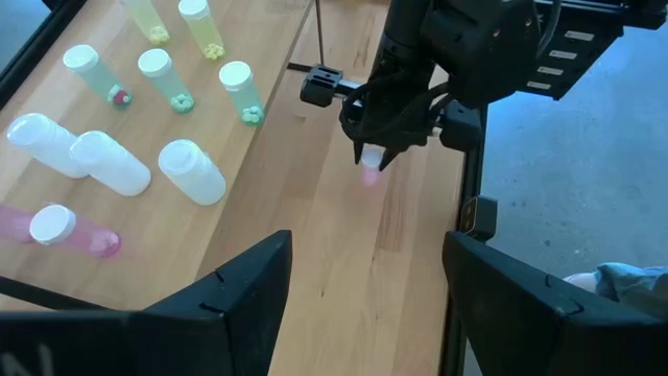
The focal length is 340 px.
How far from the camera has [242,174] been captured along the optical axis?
0.320 meters

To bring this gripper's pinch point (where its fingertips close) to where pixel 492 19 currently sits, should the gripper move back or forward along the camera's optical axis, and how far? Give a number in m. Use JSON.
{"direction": "forward", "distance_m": 0.102}

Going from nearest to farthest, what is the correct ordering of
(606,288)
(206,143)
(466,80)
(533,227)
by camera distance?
(466,80) → (206,143) → (606,288) → (533,227)

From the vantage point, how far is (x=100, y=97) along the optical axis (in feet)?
1.149

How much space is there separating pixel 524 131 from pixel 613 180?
38.7 centimetres

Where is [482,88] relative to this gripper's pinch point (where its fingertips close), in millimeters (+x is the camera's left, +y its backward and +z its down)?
(-96, -135, -94)

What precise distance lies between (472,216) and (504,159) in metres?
1.146

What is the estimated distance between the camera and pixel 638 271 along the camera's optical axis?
3.225 ft

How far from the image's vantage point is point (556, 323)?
0.058m

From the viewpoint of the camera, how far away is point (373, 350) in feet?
1.256

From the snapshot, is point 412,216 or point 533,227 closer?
point 412,216

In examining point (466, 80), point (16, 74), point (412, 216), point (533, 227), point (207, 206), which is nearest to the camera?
point (466, 80)

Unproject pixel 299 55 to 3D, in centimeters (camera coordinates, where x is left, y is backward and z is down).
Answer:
(6.4, -55.9, -22.5)

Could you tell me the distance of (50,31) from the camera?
0.580 m

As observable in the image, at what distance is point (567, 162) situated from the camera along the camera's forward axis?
4.549ft

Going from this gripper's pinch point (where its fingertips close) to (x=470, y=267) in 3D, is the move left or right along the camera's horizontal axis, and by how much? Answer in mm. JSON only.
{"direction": "right", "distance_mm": 24}

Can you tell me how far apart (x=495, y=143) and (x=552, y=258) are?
19.85 inches

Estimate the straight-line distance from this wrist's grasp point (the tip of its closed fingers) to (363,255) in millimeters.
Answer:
324

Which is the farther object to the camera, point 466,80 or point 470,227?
point 470,227

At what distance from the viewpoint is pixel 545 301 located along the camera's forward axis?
0.062 metres

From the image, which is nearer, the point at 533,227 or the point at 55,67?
the point at 55,67

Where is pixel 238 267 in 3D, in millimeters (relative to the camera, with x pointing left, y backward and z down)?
(23, -77, 17)

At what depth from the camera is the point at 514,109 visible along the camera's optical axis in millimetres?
1494

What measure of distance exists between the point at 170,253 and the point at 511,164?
1408 millimetres

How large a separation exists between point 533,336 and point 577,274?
1.428 m

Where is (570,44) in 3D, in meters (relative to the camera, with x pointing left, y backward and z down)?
(-0.424, -0.608, -0.267)

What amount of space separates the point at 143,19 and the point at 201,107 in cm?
11.5
